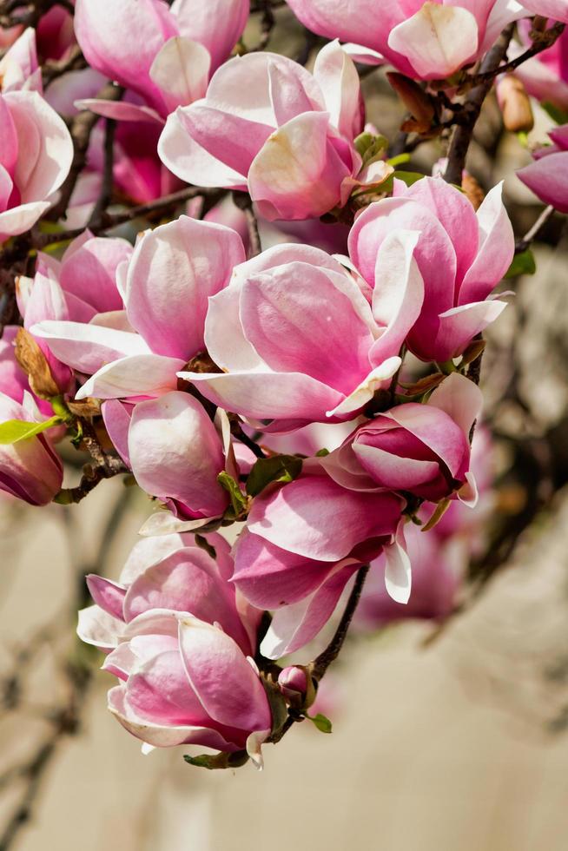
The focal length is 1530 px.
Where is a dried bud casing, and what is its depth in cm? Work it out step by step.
Pixel: (35, 366)
Edge pixels: (18, 330), (50, 398)
Size in pixels = sqrt((50 - 18)^2 + (398 - 330)^2) = 75 px
Physical size ≈ 3.4 cm
Depth = focal length * physical size / size in pixels = 1530 * 3.4 / 75 = 69.4 cm
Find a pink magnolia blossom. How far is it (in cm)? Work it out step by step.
Pixel: (307, 333)
Edge pixels: (196, 384), (420, 281)
Size in pixels = sqrt((420 - 196)^2 + (384 - 281)^2) = 247 px
Physical size ≈ 9.6 cm
Depth = focal length * physical size / size in pixels = 1530 * 9.6 / 247 = 59.5 cm
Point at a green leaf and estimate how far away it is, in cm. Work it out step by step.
Pixel: (218, 760)
Edge pixels: (186, 761), (247, 759)
Size in pixels = sqrt((247 - 186)^2 + (761 - 759)^2) = 61 px
Physical size ≈ 2.7 cm
Depth = focal length * physical size / size in pixels = 1530 * 2.7 / 61 = 67.7 cm
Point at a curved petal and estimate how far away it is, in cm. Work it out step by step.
Pixel: (180, 281)
Edge pixels: (152, 349), (204, 222)
Size in pixels = sqrt((204 - 152)^2 + (349 - 222)^2) = 137 px
Physical size ≈ 5.7 cm
Depth = focal length * physical size / size in pixels = 1530 * 5.7 / 137 = 63.7 cm
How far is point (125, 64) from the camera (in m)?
0.759
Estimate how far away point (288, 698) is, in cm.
69.3
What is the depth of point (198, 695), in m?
0.643
